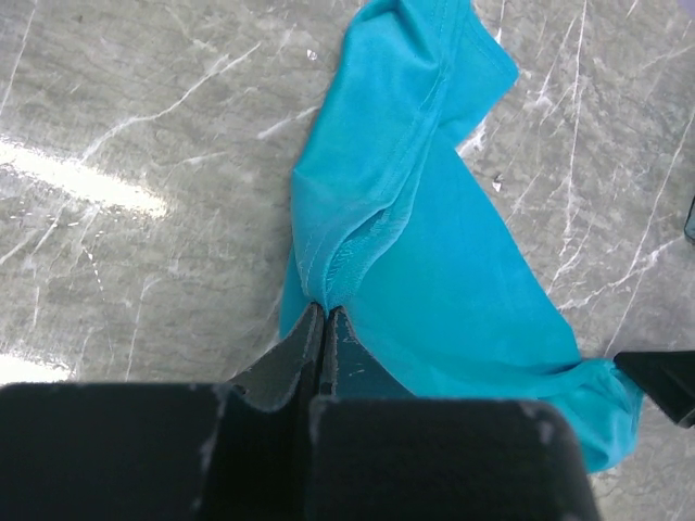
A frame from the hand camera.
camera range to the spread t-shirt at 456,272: 12.5 in
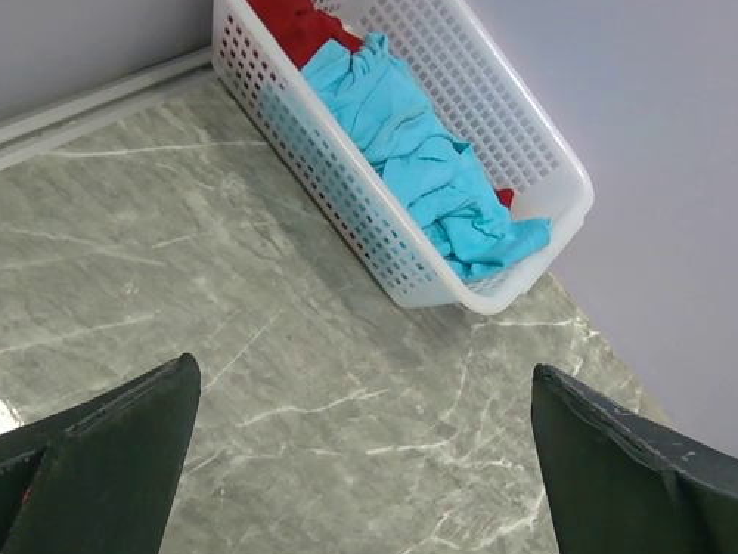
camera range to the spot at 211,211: 17.7 in
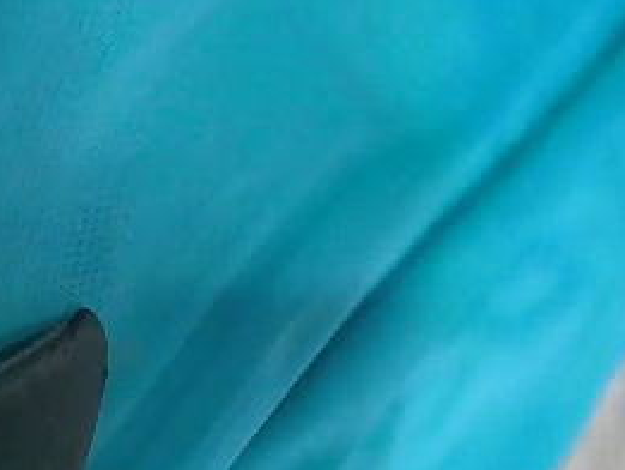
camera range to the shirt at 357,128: 7.0 in
